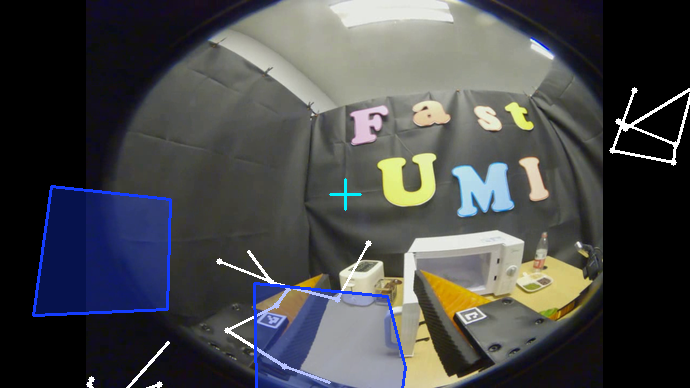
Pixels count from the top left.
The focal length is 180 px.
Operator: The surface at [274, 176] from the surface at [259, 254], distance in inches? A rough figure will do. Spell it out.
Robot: twenty inches
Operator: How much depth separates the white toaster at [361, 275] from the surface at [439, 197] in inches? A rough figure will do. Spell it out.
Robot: ten inches
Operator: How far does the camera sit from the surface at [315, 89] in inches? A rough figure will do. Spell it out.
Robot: ninety-one inches
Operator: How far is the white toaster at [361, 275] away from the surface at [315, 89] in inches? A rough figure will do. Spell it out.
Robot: one hundred fifteen inches
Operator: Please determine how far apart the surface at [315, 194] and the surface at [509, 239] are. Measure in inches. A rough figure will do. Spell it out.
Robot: forty-four inches
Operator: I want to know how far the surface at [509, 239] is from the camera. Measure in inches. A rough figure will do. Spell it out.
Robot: fifteen inches
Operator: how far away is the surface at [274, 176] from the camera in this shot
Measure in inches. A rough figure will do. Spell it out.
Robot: thirty-seven inches
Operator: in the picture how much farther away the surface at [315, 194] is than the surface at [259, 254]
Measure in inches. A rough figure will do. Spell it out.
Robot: sixteen inches
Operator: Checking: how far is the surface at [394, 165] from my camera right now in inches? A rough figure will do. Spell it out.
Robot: thirty-nine inches
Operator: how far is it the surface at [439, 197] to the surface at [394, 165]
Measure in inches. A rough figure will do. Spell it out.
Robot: fourteen inches
